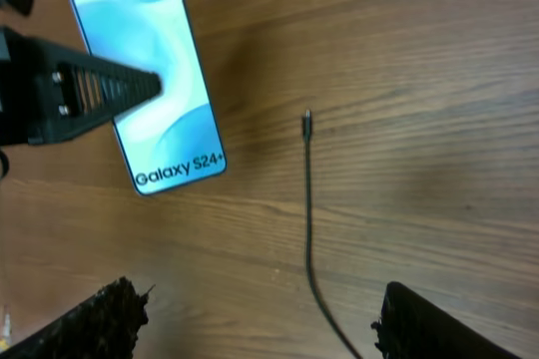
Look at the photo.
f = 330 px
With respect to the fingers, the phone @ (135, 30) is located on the left.
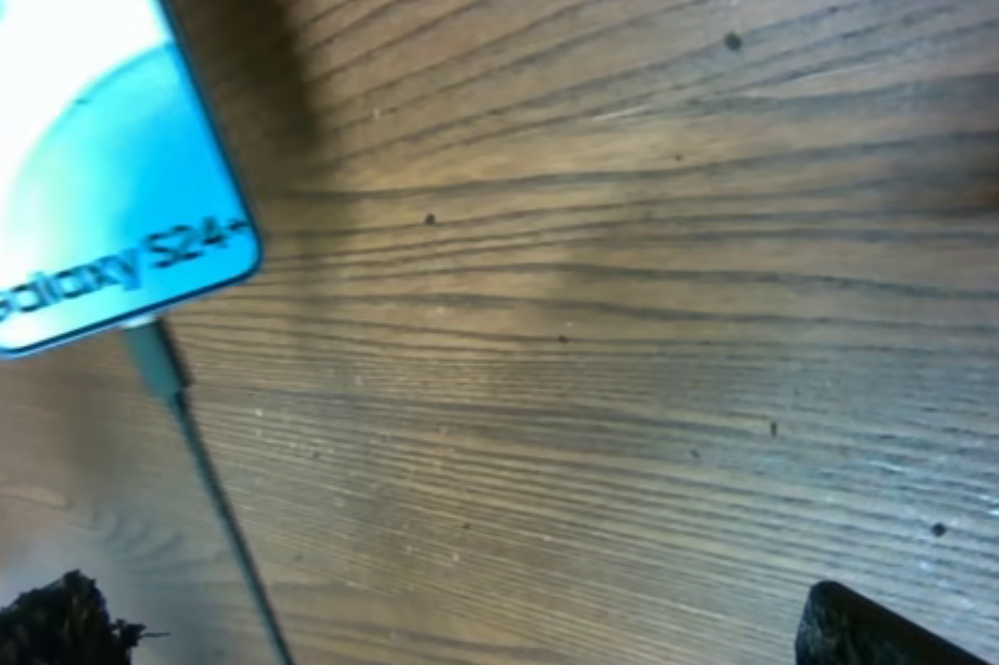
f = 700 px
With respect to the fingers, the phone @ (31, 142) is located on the left.
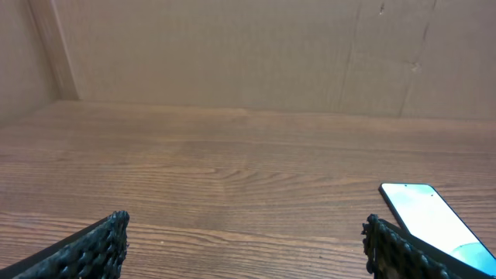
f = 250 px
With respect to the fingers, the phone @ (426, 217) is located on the right.
